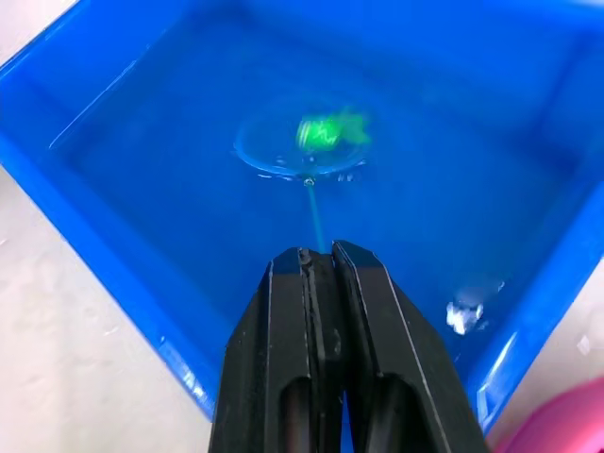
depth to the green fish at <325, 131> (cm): 18.4
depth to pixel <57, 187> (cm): 16.9
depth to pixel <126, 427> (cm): 18.2
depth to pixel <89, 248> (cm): 14.0
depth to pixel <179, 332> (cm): 11.6
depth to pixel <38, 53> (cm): 20.2
